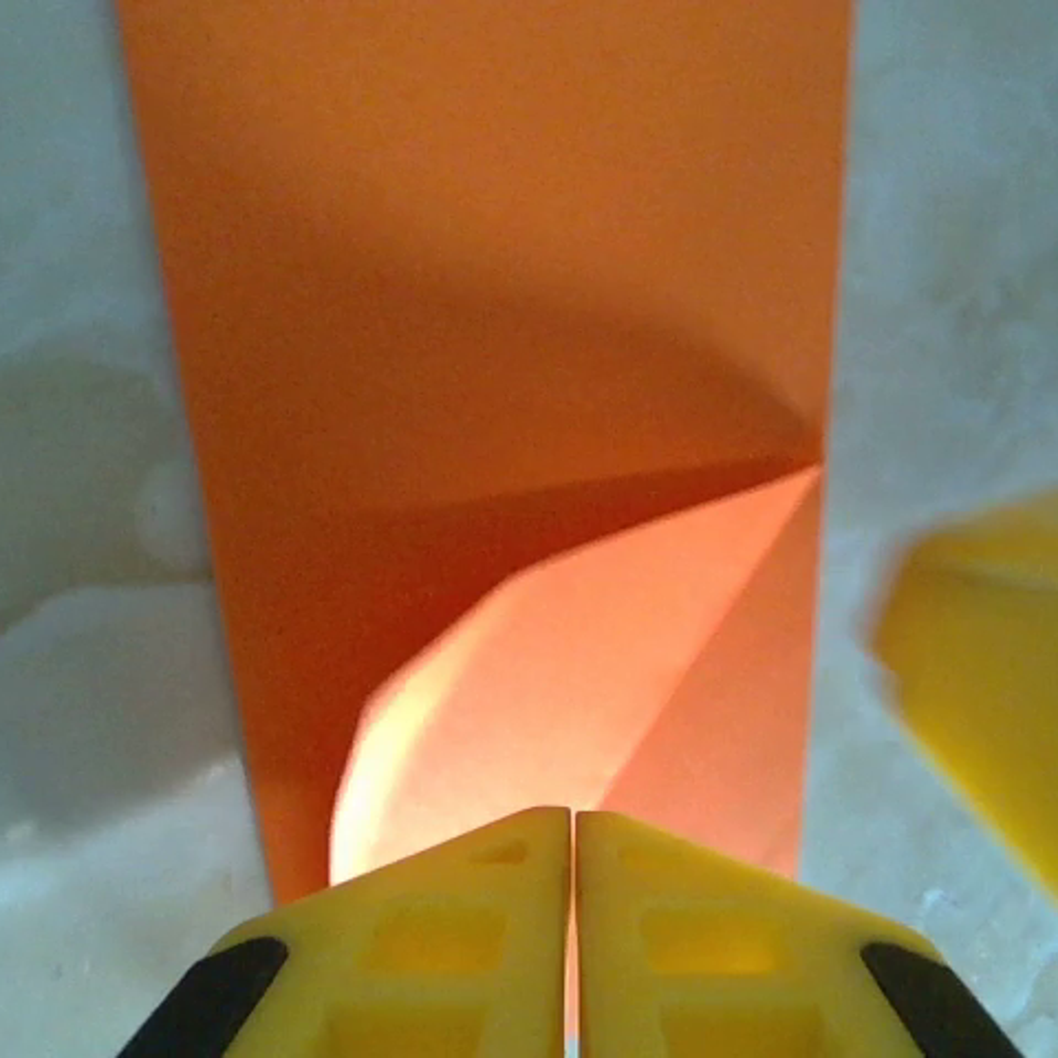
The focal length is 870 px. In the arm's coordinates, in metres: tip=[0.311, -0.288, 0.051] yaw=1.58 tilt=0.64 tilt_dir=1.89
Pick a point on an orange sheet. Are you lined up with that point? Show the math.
Orange sheet: pixel (501, 254)
Spot straight below the gripper: (442, 737)
Gap right in the image ≈ 0.010 m
Gap up in the image ≈ 0.063 m
Image right, in the arm's axes = (cos(yaw), sin(yaw)) = (cos(1.58), sin(1.58)) = (-0.009, 1.000)
Image up, in the arm's axes = (-sin(yaw), cos(yaw)) = (-1.000, -0.009)
Move = gap right * image right + gap up * image up = 0.010 * (-0.009, 1.000) + 0.063 * (-1.000, -0.009) = (-0.063, 0.009) m
New position = tip + move = (0.311, -0.288) + (-0.063, 0.009) = (0.248, -0.279) m
Distance to move = sqrt((-0.063)^2 + 0.009^2) = 0.064 m
Lined up (within 0.02 m)? 0.064 >= 0.02, so no
